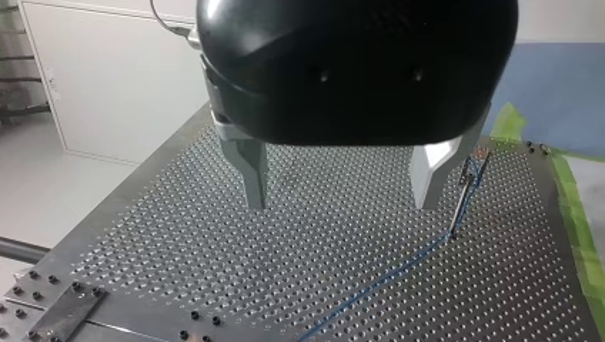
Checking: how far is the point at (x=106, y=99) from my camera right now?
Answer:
181.6 cm
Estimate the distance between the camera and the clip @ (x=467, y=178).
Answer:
66.7 cm
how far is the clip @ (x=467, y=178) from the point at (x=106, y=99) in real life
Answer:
161.8 cm
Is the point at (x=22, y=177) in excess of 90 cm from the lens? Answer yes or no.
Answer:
yes
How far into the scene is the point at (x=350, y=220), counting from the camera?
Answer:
75.3 cm
